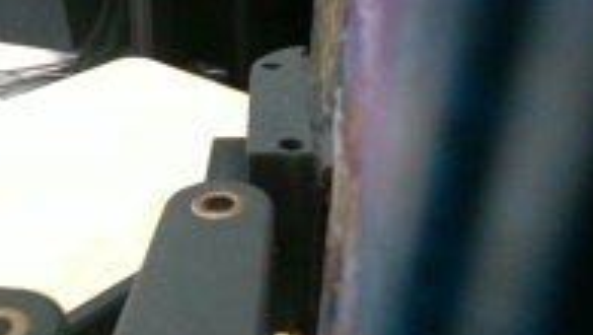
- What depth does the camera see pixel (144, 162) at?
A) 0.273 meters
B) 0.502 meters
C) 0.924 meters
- B) 0.502 meters
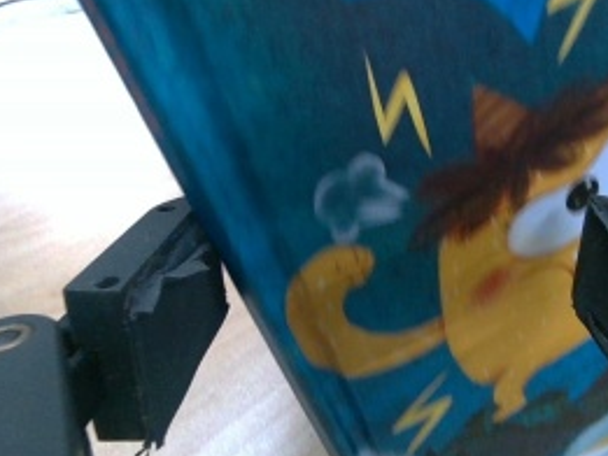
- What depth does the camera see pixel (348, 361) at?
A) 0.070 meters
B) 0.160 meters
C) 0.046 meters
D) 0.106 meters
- D) 0.106 meters
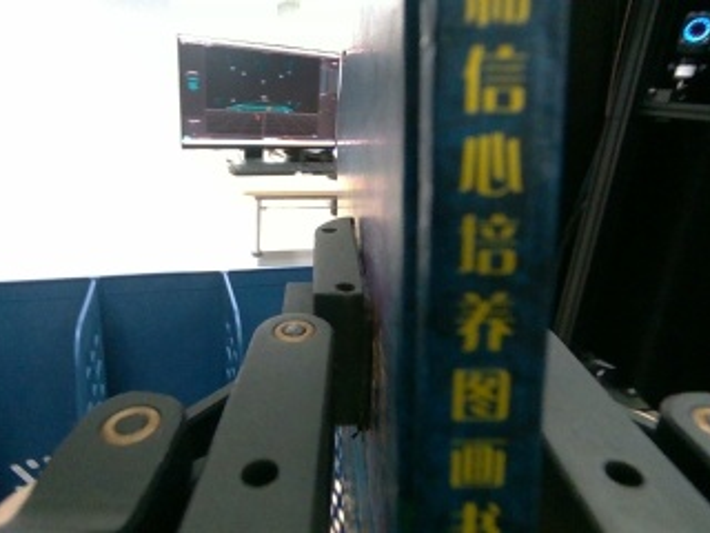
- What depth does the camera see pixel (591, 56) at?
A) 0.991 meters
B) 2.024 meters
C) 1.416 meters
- C) 1.416 meters
